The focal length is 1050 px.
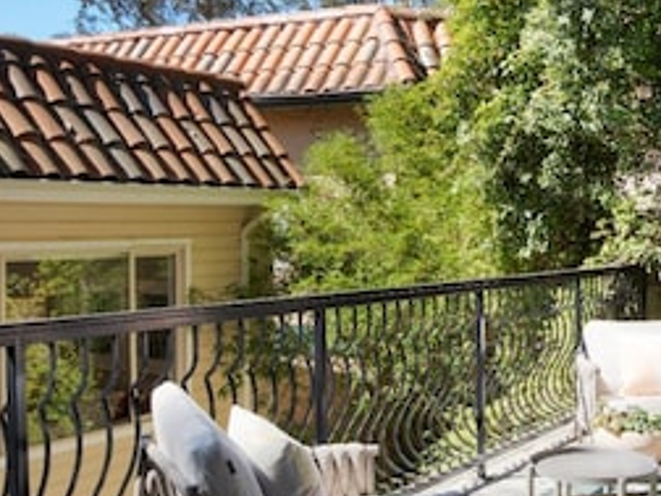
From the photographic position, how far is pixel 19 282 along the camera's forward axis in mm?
7904

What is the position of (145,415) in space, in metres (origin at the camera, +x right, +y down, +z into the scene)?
(-1.34, 1.25, 8.19)

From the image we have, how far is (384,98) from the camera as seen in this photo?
8.46 metres

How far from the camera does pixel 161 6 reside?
20.7 metres

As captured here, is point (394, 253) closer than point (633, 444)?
No

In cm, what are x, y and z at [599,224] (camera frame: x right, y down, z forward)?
(189, -17, 721)

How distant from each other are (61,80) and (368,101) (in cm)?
245

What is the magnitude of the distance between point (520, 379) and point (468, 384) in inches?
16.0

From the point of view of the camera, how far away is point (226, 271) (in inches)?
371

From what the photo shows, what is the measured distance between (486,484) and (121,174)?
3.84m

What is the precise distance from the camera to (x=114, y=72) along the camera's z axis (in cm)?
857

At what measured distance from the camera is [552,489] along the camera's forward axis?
16.5ft

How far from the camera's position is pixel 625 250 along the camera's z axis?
6.89 meters

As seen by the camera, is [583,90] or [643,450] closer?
[643,450]

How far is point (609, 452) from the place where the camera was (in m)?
4.10

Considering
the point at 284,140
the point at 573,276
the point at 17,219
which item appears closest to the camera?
the point at 573,276

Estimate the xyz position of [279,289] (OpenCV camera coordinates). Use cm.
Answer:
(-42, 37, 939)

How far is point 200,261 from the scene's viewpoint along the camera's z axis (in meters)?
9.17

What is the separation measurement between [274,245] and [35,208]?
217cm

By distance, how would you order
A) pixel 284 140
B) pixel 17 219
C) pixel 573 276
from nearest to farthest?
pixel 573 276, pixel 17 219, pixel 284 140

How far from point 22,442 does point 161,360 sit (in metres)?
5.74

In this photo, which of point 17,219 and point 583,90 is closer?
point 583,90

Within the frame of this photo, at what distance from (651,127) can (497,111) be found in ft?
3.61
